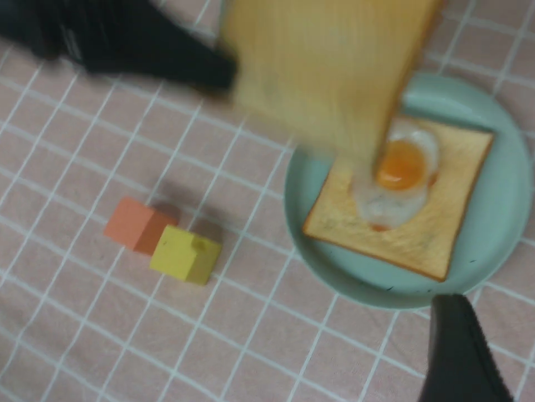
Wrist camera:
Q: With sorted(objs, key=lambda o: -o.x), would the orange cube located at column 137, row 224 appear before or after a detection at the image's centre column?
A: after
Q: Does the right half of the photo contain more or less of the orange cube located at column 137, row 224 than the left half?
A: less
